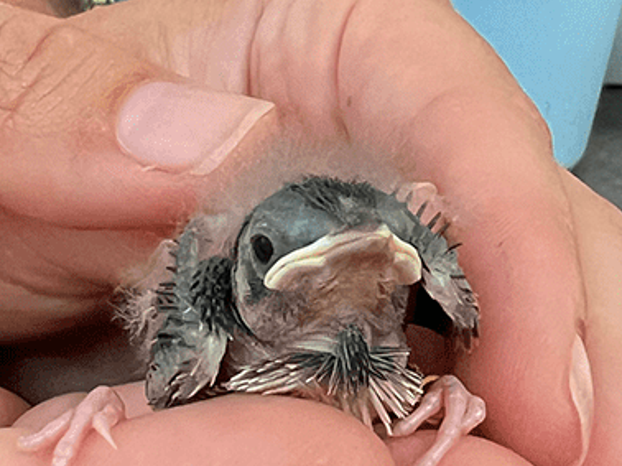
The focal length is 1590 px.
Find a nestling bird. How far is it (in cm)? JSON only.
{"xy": [301, 318], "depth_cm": 19.8}
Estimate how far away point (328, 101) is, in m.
0.23
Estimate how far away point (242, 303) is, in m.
0.20
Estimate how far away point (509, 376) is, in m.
0.19
